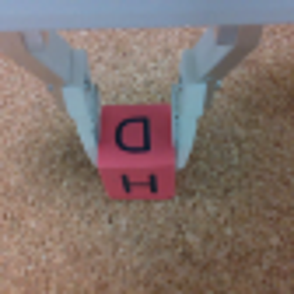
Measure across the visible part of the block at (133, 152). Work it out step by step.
True size ≈ 3.3 cm
Endpoints: (99, 152), (173, 152)
Size in the image = 173 - 99 = 74 px
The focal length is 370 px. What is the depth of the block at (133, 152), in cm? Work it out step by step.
Distance = focal length · true size / size in the image = 370 · 3.3 / 74 = 16.5 cm
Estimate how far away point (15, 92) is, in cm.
23.7
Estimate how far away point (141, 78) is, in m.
0.23
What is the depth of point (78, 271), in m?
0.17
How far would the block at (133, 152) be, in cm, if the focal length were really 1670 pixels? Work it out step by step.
Distance = focal length · true size / size in the image = 1670 · 3.3 / 74 = 74.5 cm
